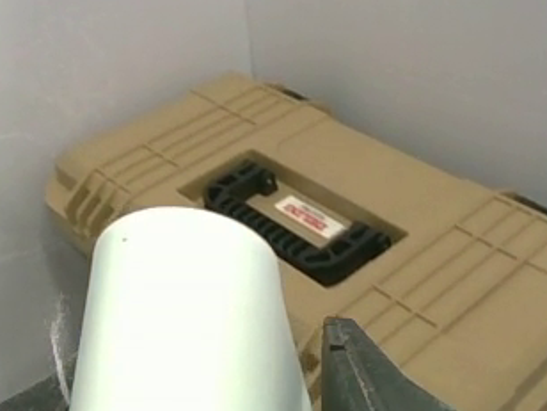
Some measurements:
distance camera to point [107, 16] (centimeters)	67.2
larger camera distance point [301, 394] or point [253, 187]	point [253, 187]
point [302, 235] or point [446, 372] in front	point [446, 372]
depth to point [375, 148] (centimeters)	62.0
